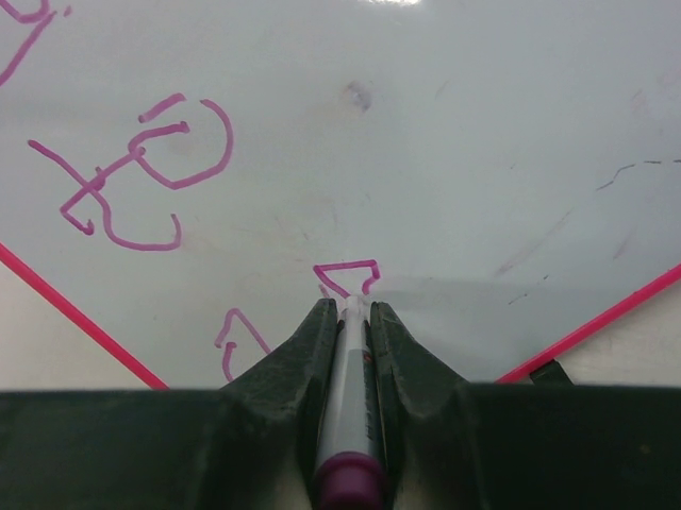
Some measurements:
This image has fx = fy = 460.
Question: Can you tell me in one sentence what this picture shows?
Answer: A dark gripper holds a white marker with a purple end against a whiteboard with a red edge, where some purple strokes have already been drawn.

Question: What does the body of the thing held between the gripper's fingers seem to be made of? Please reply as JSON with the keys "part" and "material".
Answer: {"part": "marker body", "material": "plastic"}

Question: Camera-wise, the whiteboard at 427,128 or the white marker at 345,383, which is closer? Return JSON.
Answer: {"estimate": "white marker"}

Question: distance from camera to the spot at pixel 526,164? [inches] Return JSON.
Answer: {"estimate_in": 6.5}

